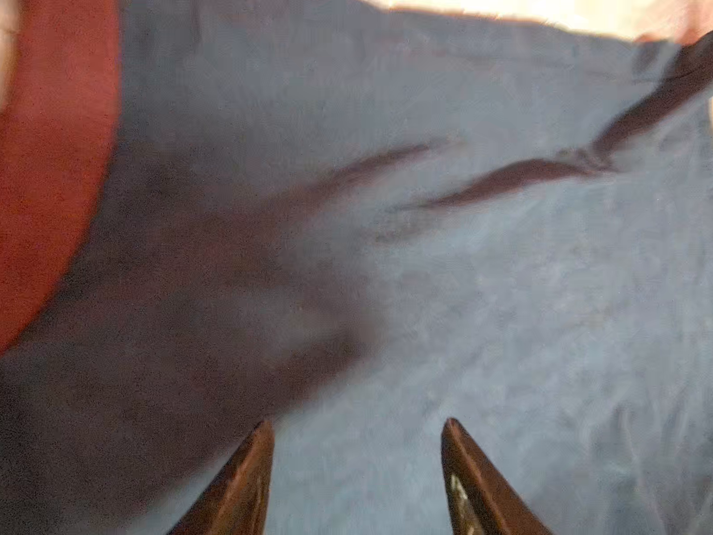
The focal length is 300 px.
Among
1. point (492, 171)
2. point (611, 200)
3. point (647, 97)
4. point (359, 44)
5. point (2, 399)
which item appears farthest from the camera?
point (647, 97)

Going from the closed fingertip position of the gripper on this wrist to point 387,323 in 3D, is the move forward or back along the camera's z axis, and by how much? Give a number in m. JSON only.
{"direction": "forward", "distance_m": 0.030}

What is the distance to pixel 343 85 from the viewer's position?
0.385 feet

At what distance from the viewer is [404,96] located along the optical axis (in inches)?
5.08

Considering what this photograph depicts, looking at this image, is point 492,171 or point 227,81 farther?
point 492,171

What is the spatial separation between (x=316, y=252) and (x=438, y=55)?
4.09 inches

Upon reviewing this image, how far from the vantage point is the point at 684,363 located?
0.788 ft

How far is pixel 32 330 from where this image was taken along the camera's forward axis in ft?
0.266

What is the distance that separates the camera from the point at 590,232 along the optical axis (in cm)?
18.6

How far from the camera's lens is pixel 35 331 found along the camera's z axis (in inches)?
3.21

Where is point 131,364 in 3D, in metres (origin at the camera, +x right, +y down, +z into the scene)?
(-0.067, 0.027, 0.090)

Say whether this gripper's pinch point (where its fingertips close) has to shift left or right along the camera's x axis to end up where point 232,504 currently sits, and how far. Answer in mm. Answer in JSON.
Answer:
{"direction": "left", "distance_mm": 28}

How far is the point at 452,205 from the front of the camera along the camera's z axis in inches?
5.46

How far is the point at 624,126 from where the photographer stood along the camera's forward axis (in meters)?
0.204

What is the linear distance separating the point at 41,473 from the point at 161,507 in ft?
0.106

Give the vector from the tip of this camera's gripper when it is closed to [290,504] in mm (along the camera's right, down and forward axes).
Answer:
(-25, 31, 14)

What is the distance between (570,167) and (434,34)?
0.362 ft

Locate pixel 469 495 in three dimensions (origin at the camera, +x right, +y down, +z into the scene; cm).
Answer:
(2.8, 5.2, 7.4)

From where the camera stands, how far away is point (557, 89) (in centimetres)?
17.3

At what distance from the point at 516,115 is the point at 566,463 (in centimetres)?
18.7

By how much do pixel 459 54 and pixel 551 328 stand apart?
5.67 inches

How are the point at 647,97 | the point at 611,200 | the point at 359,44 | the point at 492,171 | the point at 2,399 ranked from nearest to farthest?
the point at 2,399 → the point at 359,44 → the point at 492,171 → the point at 611,200 → the point at 647,97

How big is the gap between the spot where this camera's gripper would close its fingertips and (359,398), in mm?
25

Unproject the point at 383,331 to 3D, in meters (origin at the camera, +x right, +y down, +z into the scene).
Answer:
(0.011, 0.025, 0.125)

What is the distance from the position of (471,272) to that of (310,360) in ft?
0.278

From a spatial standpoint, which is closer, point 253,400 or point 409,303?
point 253,400

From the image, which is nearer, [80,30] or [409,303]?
[80,30]
